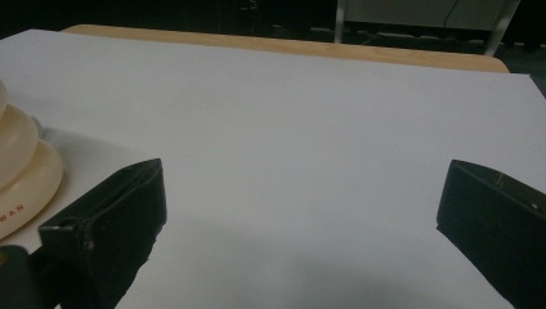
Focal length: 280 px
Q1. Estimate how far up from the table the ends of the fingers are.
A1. ~0.078 metres

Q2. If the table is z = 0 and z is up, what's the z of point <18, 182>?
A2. ~0.034 metres

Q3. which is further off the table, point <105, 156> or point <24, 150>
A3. point <24, 150>

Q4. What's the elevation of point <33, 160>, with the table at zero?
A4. ~0.037 metres

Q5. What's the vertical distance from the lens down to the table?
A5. ~0.159 metres

